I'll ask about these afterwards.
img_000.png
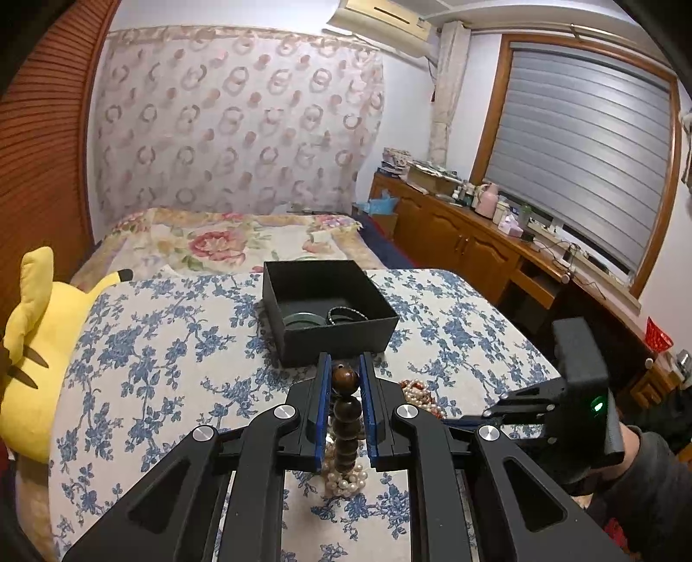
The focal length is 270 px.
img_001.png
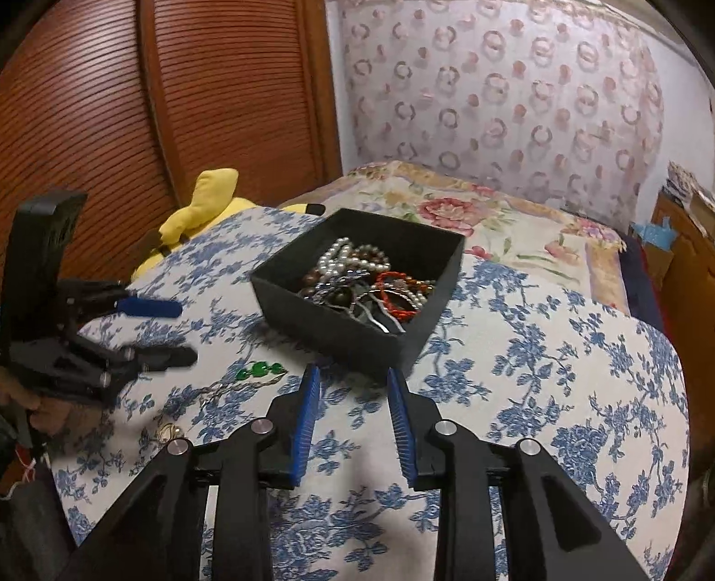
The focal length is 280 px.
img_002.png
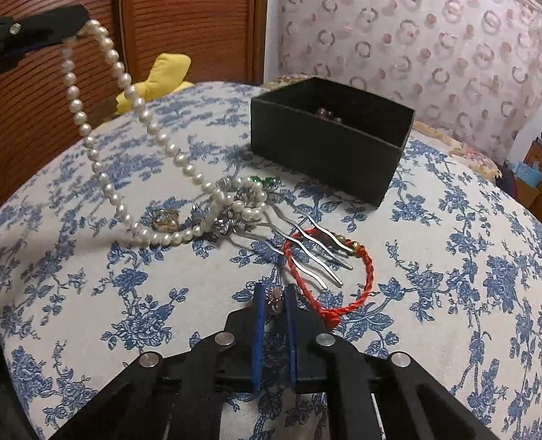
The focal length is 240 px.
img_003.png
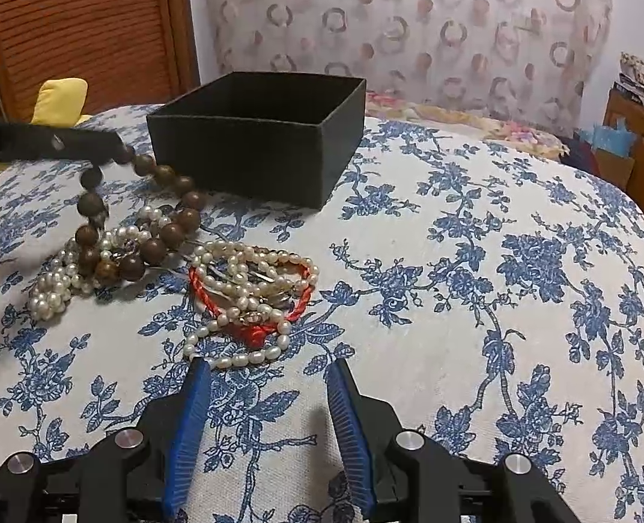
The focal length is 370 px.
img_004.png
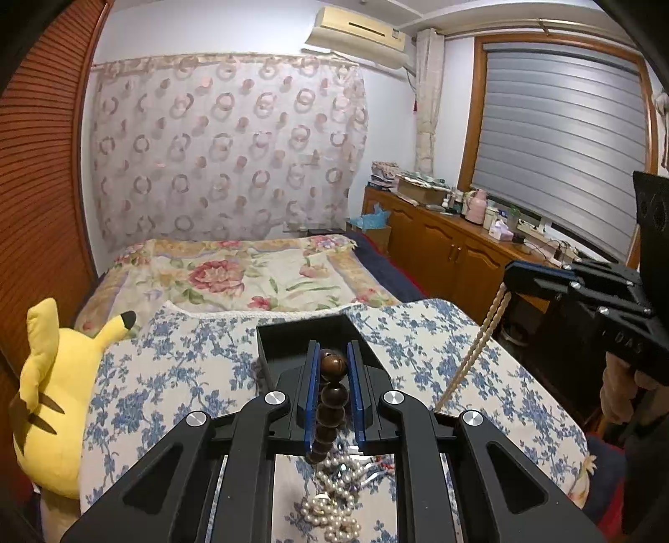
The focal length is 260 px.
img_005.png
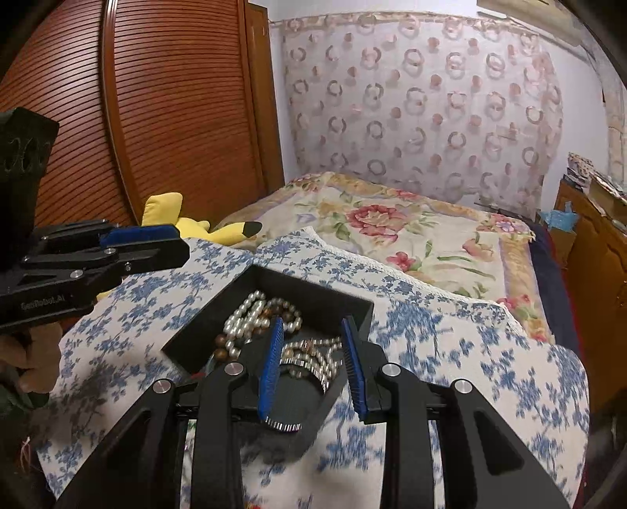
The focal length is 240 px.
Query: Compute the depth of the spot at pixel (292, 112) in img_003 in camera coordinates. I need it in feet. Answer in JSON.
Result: {"value_ft": 1.0}
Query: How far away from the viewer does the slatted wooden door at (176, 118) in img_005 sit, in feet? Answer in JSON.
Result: {"value_ft": 2.3}
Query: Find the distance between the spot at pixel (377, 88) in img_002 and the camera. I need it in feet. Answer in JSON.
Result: {"value_ft": 5.4}
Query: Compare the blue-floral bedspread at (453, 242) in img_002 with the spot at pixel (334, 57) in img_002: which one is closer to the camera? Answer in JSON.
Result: {"value": "blue-floral bedspread at (453, 242) in img_002"}
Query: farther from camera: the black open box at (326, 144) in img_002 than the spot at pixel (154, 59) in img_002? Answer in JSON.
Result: {"value": false}
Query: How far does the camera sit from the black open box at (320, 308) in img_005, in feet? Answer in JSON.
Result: {"value_ft": 0.7}
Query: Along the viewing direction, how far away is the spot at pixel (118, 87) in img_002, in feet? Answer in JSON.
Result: {"value_ft": 2.1}
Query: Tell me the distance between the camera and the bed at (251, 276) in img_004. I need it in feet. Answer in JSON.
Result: {"value_ft": 3.5}
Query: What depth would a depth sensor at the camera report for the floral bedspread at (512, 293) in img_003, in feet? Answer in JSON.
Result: {"value_ft": 0.6}
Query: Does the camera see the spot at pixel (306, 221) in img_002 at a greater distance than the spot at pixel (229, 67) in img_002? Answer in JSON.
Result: {"value": false}
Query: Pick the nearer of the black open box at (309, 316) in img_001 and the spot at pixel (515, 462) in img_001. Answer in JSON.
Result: {"value": "spot at pixel (515, 462) in img_001"}
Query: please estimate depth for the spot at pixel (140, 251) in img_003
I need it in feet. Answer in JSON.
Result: {"value_ft": 0.6}
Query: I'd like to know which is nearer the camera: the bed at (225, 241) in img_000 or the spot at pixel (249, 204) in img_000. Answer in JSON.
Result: {"value": "bed at (225, 241) in img_000"}
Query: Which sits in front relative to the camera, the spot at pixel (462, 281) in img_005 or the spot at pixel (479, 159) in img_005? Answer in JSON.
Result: {"value": "spot at pixel (462, 281) in img_005"}
